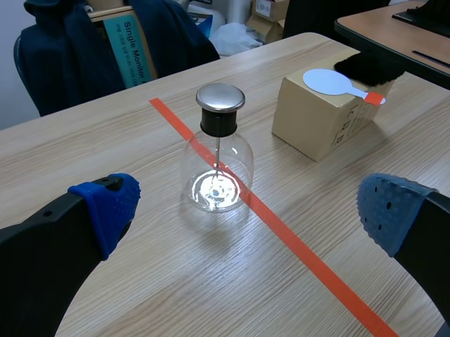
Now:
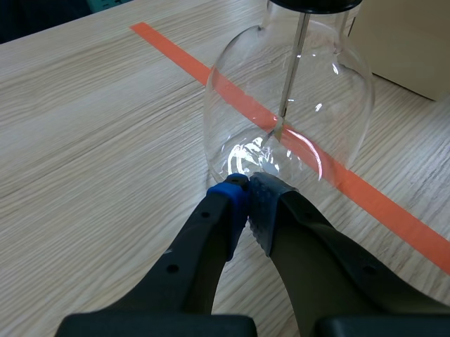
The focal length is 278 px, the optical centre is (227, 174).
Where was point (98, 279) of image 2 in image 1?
[124, 237]
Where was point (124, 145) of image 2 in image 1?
[140, 174]
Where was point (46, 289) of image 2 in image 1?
hidden
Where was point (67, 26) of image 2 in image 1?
[110, 97]
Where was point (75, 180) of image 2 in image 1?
hidden
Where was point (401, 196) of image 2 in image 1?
[278, 211]
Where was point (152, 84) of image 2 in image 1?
[159, 140]
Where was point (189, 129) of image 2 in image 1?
[176, 168]
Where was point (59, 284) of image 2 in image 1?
hidden
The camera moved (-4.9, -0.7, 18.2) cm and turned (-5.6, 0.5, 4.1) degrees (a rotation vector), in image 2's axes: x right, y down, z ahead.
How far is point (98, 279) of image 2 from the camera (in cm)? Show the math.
Same point in image 1: (124, 237)
Lens distortion: small
Corrected for the turn = (124, 237) rotated by (5.6, -0.5, -4.1) degrees = (127, 216)
Shift in y = 216 - 279 = -63 px
Pixels from centre = 216 - 174 = 42 px
Depth = (focal length * move down - pixels from centre * move ahead) / shift = (278 * (-0.7) - 42 * 18.2) / (-63) = (-194.6 - 764.4) / (-63) = -959 / (-63) = 15.2 cm
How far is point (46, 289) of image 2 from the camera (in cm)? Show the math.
Same point in image 1: hidden, so can't triangulate
Depth: about 15.2 cm
